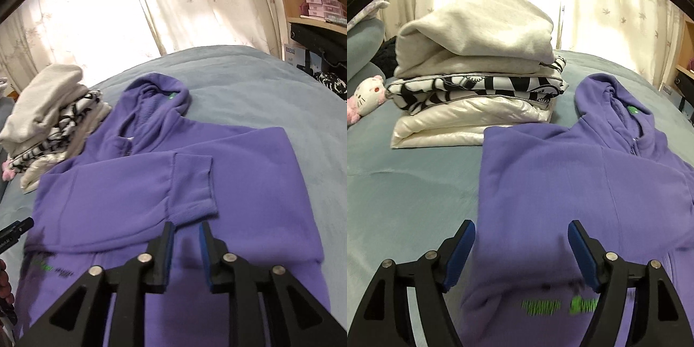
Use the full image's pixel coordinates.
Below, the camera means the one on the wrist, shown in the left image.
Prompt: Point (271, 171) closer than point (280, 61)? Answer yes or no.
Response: Yes

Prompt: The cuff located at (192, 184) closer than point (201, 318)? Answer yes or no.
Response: No

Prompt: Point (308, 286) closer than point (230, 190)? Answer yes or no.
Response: Yes

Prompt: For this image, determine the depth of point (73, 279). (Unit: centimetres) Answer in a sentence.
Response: It's about 15.3 cm away.

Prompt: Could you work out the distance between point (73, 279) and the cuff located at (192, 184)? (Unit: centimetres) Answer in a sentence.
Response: I'd say 20.6 cm.

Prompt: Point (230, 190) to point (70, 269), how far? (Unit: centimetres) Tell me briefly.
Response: Roughly 24.0 cm.

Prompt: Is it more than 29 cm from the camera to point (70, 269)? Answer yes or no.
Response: No

